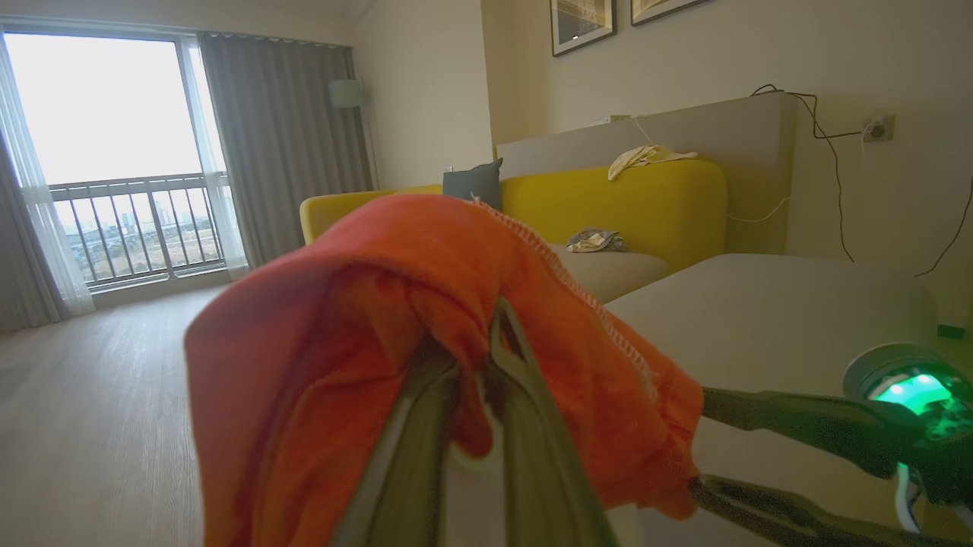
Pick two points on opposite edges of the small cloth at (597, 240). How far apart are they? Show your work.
Physical size ~ 18.7 cm
Edges: (568, 240), (622, 240)
Apparent size = 622 - 568 = 54 px
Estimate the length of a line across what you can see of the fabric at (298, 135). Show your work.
Physical size ~ 115.1 cm
Edges: (223, 151), (361, 122)
Apparent size = sqrt((361 - 223)**2 + (151 - 122)**2) = 141 px
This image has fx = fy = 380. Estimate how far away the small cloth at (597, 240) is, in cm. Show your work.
Distance = focal length * physical size / apparent size = 380 * 18.7 / 54 = 131.6 cm
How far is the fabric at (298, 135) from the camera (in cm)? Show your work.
Distance = focal length * physical size / apparent size = 380 * 115.1 / 141 = 310.2 cm
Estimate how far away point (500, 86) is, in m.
2.314
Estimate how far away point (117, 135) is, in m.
2.561
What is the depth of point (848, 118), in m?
1.281
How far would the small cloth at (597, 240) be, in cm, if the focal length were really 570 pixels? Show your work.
Distance = focal length * physical size / apparent size = 570 * 18.7 / 54 = 197.4 cm
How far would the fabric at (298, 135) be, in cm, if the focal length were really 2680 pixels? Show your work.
Distance = focal length * physical size / apparent size = 2680 * 115.1 / 141 = 2187.7 cm
